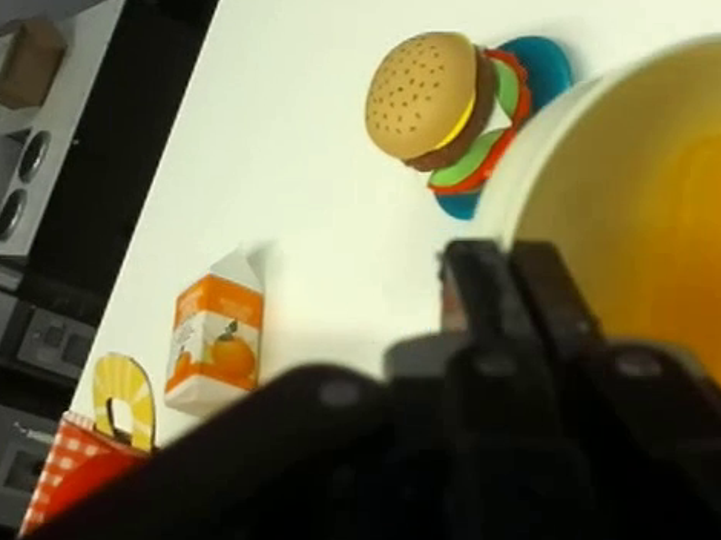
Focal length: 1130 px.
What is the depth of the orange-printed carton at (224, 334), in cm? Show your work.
True size ≈ 5.1 cm
Endpoints: (174, 327), (259, 339)
Size in pixels = sqrt((259 - 174)^2 + (339 - 327)^2) = 86 px
Depth = focal length * true size / size in pixels = 1130 * 5.1 / 86 = 67.0 cm
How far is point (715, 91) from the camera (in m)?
0.20
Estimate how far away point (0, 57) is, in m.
2.61
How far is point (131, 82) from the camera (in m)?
2.40
